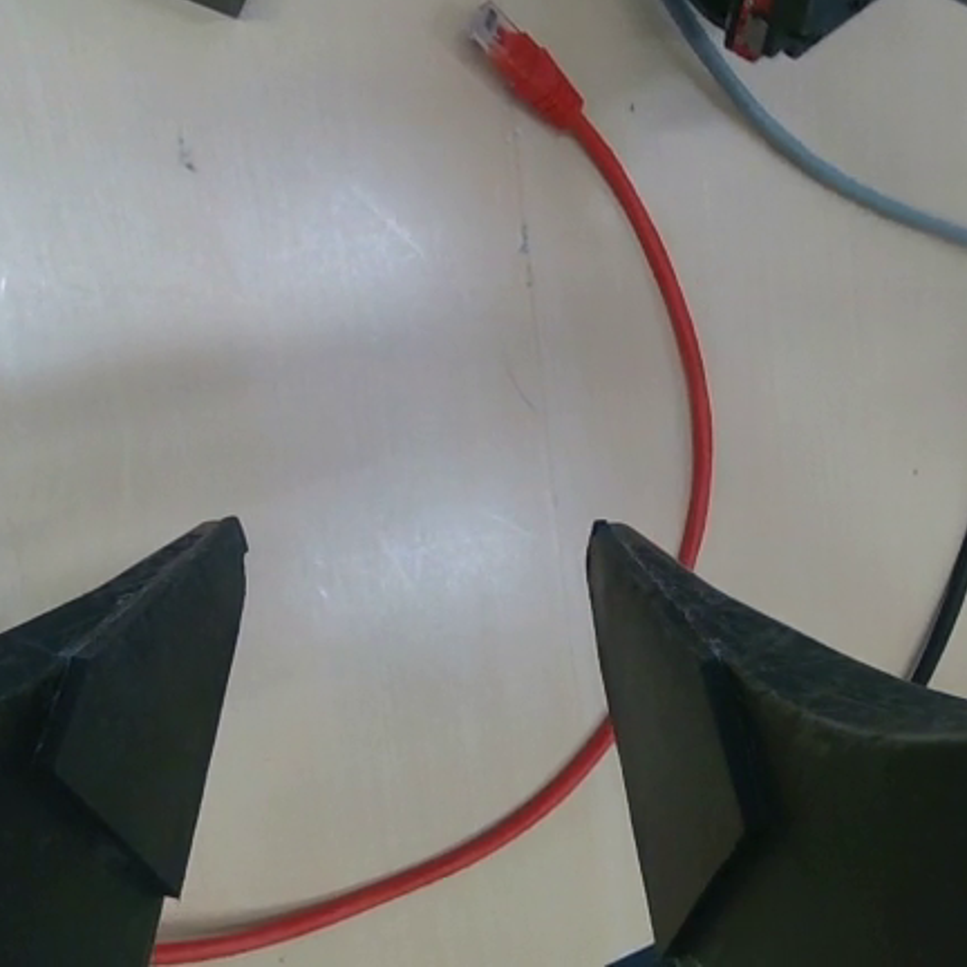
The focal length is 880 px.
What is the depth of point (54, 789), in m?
0.081
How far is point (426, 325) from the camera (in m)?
0.261
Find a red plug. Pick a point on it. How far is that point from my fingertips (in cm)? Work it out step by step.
Where the fingertips would meet: pixel (414, 538), depth: about 14.9 cm
Red plug: pixel (524, 66), depth: about 25.1 cm
Forward = object depth - fingertip depth = 25.1 - 14.9 = 10.2 cm
Right of the fingertips: about 2.8 cm
Down from the fingertips: about -12.4 cm
Distance = sqrt(forward^2 + right^2 + down^2) = sqrt(10.2^2 + 2.8^2 + (-12.4)^2) = 16.3 cm
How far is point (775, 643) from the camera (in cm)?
9.0
